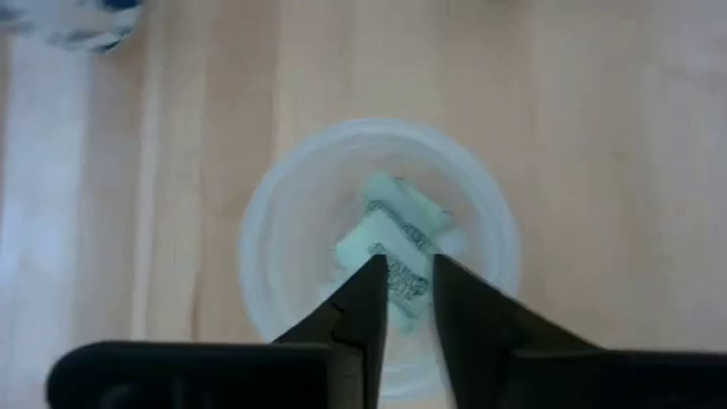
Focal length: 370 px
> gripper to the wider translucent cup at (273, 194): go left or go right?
Left, judging by the image.
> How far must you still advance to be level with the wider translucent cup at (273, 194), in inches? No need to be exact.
2 in from the fingertips.
